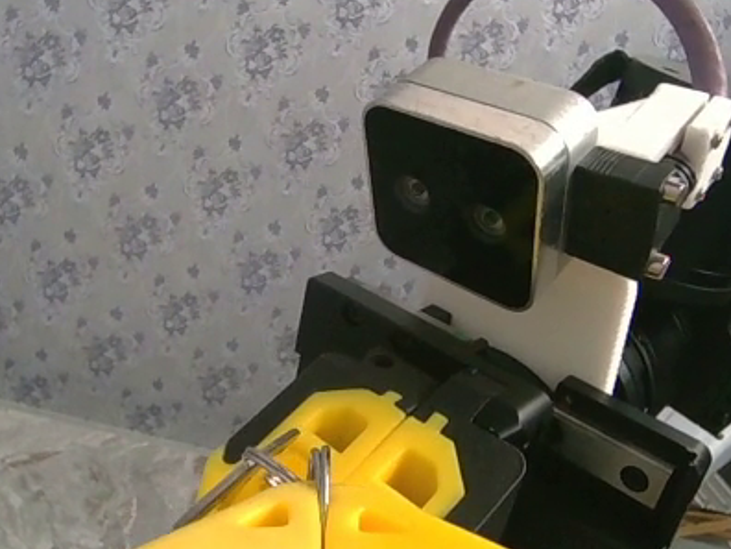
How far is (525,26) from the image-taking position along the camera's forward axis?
623 mm

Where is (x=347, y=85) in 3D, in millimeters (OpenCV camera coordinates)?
(-16, -163, 622)

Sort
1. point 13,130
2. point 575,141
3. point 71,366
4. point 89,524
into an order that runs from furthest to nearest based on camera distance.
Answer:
1. point 71,366
2. point 13,130
3. point 89,524
4. point 575,141

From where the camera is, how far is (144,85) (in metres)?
0.596

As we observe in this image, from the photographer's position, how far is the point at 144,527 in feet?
1.854

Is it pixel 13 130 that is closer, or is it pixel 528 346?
pixel 528 346

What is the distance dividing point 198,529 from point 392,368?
96 mm

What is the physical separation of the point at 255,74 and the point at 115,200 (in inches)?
6.64

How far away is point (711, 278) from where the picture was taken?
0.218 metres

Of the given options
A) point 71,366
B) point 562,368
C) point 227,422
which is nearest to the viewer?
point 562,368

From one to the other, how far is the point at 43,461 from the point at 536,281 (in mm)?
550

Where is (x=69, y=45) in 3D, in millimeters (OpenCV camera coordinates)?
(-244, -188, 573)

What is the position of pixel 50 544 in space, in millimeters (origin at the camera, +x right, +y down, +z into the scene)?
(-230, 197, 516)

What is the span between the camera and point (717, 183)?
7.94 inches

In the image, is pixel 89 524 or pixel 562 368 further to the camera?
pixel 89 524

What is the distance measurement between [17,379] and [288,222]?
31.3 centimetres

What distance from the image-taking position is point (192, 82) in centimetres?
60.0

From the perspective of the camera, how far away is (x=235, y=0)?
22.76 inches

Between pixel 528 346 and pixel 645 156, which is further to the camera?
pixel 528 346

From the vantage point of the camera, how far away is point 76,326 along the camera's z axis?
26.70 inches

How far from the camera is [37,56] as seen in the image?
0.572 metres

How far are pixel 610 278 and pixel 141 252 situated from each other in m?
0.563

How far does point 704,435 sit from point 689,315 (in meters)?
0.076
